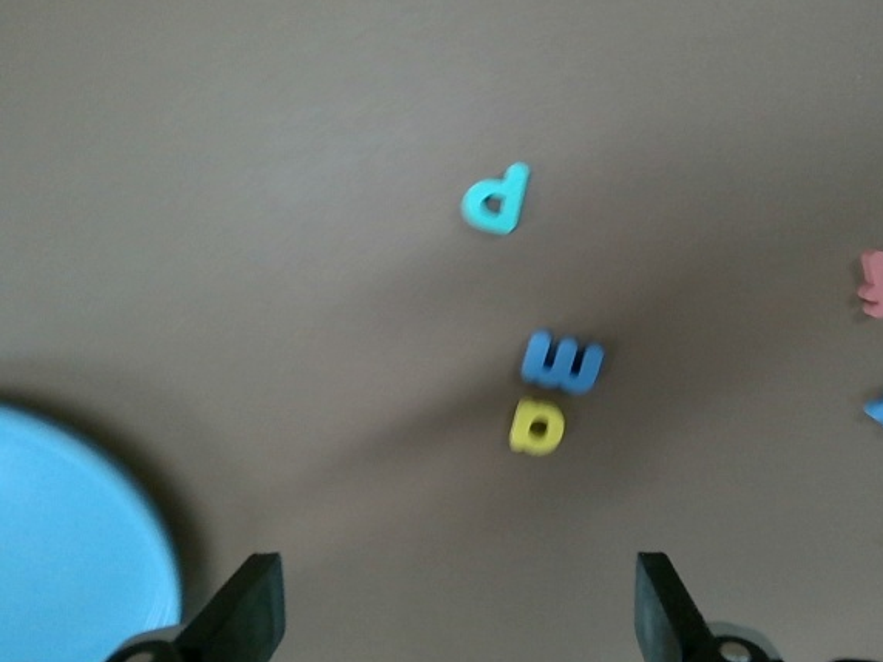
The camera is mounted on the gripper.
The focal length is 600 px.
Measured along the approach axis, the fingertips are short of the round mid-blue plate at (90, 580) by 134 millimeters.
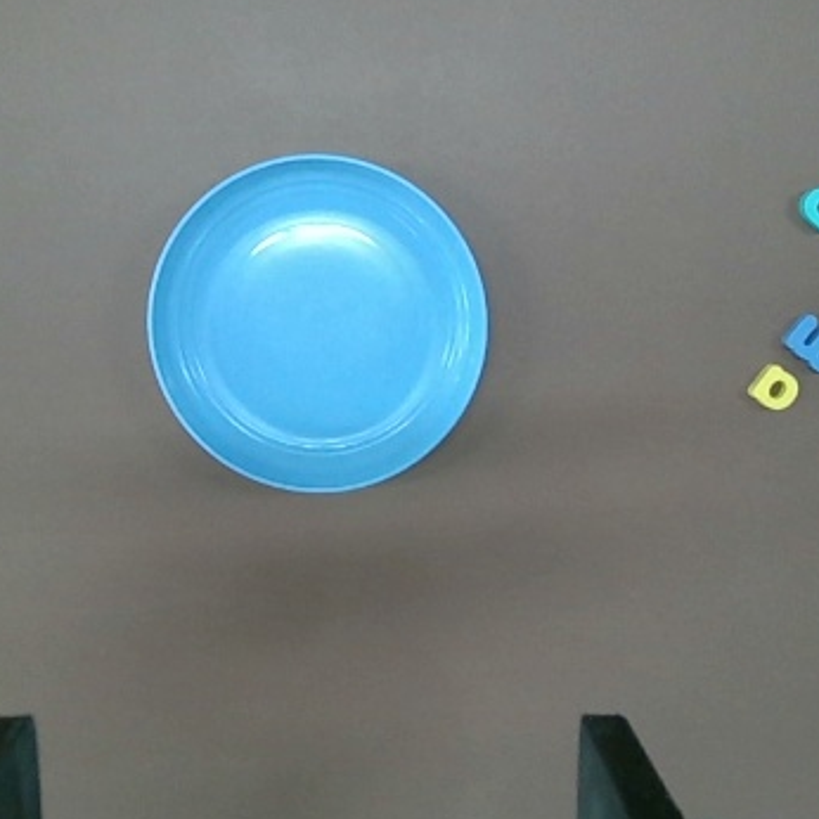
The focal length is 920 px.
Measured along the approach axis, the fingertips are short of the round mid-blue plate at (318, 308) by 394 millimeters.
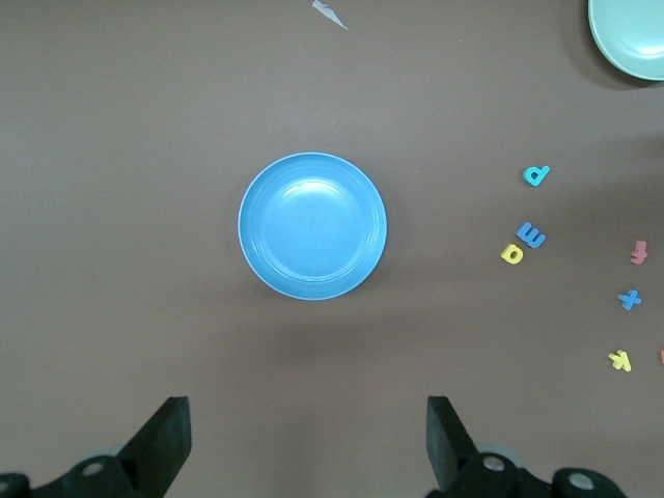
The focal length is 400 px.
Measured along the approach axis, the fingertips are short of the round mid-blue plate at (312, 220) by 395 millimeters.
